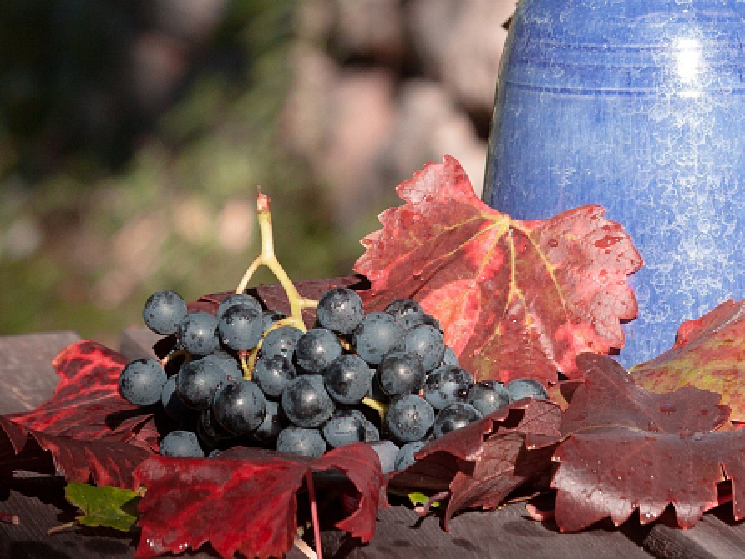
1. Camera distance of the bunch of dark grapes located at (309, 379)? Report lengths in centimeters. No need to be exact.
Around 80 centimeters.
2. What's the distance between the blue ceramic pitcher located at (709, 112) and the bunch of dark grapes located at (309, 379)? Report lengths in centimeters. No need to be exact.
Around 19 centimeters.
3. How long is the bunch of dark grapes located at (309, 379) at its longest point? Report lengths in centimeters. No need to be exact.
Around 14 centimeters.
